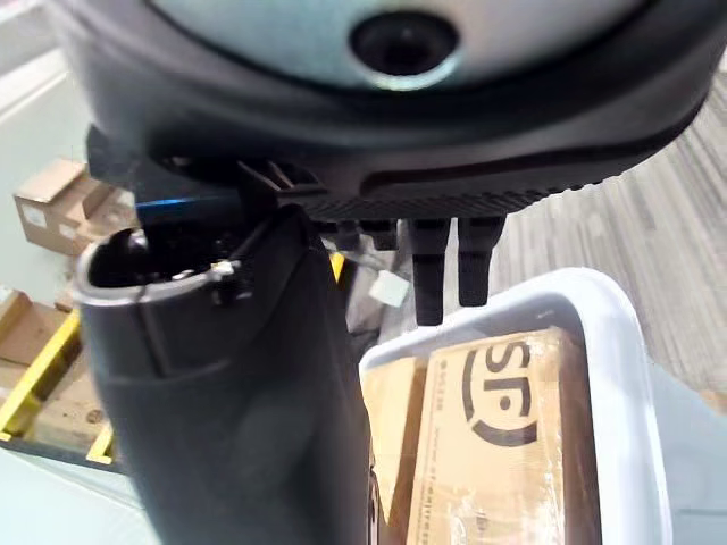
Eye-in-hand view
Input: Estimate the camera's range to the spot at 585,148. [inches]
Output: Around 2.2 in
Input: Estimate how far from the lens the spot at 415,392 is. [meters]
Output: Around 0.322 m
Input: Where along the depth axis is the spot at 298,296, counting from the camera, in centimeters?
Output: Around 6.0 cm
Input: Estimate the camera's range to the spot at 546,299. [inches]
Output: Around 9.2 in
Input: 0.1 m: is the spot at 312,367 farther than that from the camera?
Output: No
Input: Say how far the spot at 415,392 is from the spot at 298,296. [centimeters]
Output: Around 28.7 cm
